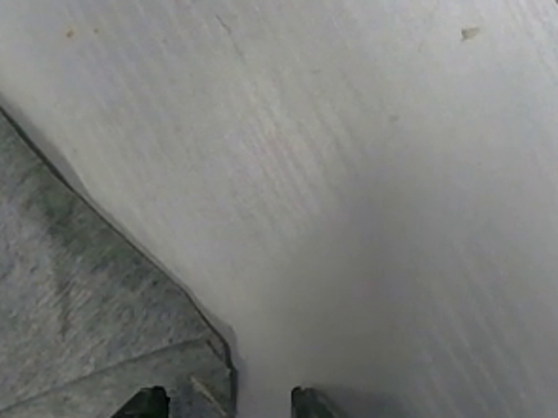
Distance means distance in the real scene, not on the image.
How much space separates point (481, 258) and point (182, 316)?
6.1 cm

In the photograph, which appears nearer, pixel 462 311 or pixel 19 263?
pixel 462 311

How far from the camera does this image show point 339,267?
0.142 m

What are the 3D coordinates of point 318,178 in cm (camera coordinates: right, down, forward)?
(0.7, -0.5, 14.1)

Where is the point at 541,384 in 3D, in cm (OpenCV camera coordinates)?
(4.9, 3.3, 13.5)

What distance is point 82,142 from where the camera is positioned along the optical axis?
0.153 metres

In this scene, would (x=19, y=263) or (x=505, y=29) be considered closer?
(x=505, y=29)

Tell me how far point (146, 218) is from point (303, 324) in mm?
39

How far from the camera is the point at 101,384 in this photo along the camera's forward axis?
0.160 m

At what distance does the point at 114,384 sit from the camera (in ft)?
0.521

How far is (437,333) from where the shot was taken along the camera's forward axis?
13.9 centimetres

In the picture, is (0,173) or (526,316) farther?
(0,173)

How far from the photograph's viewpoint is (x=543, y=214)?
0.432 ft

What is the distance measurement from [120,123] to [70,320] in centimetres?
4.4

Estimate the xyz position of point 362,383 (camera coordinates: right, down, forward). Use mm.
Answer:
(17, 35, 144)

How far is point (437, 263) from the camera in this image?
0.138 meters

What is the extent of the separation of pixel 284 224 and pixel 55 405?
69 mm

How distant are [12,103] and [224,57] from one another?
48 mm

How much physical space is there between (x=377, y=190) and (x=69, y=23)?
70mm

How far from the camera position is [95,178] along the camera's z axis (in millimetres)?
153

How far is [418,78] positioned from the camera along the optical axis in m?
0.134
